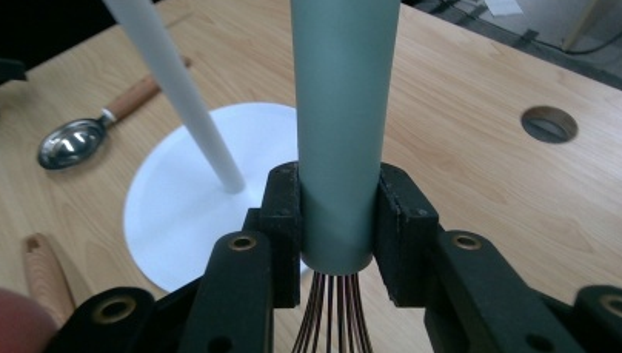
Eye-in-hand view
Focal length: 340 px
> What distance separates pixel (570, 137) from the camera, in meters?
0.307 meters
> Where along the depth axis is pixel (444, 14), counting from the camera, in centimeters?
154.5 centimeters
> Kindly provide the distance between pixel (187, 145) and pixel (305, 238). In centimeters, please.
27.9 centimeters
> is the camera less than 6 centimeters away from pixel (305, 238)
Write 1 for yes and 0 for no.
0
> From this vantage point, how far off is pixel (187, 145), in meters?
0.340 meters
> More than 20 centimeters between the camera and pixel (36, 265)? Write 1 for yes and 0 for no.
1
